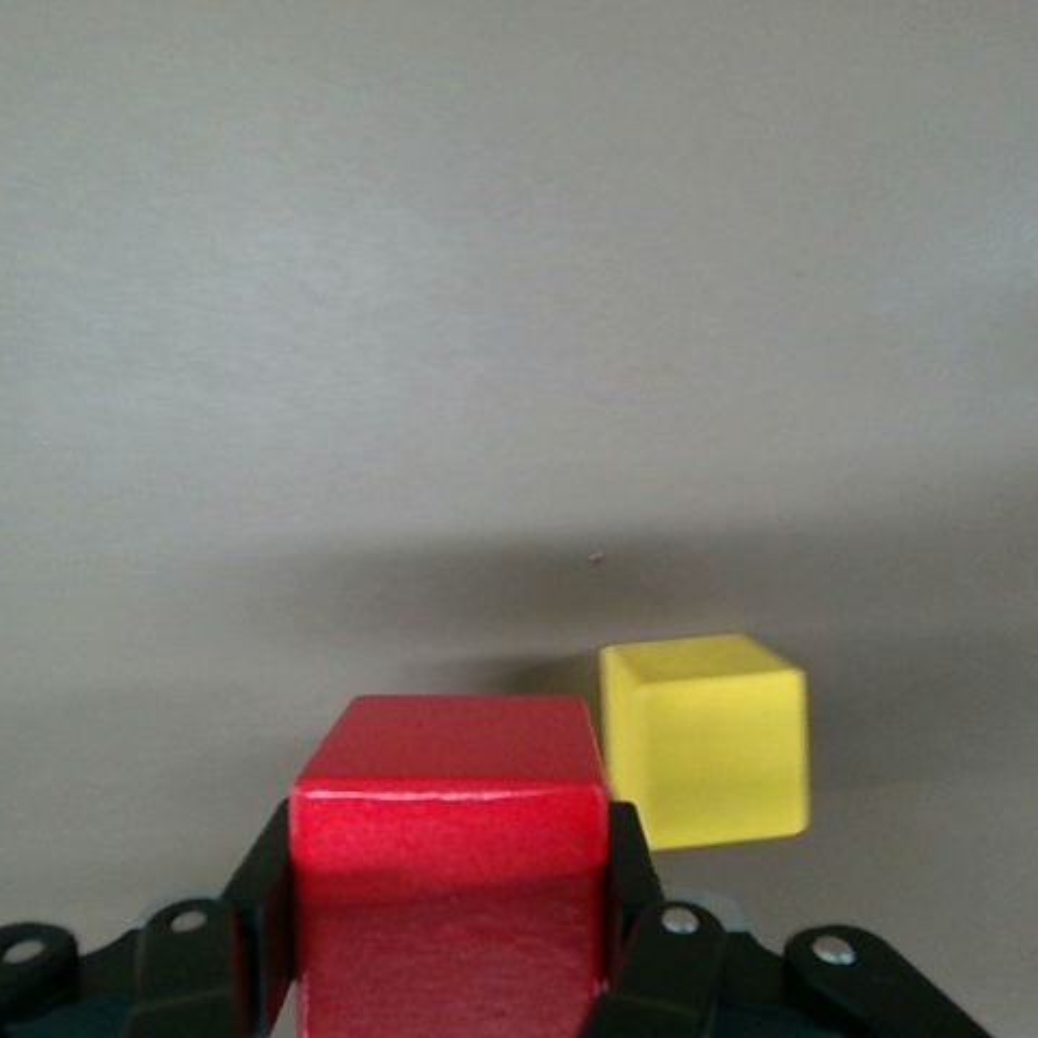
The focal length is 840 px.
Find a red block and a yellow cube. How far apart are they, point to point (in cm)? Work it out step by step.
Red block: at (446, 812), depth ≈ 12.9 cm
Yellow cube: at (706, 719), depth ≈ 23.0 cm
Gap in the image plane ≈ 6.4 cm
Depth gap = 23.0 - 12.9 = 10.1 cm
Distance = √(gap in the image plane² + depth gap²) = √(6.4² + 10.1²) = 12.0 cm
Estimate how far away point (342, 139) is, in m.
0.25
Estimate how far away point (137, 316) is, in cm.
25.4
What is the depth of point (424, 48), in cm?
25.3
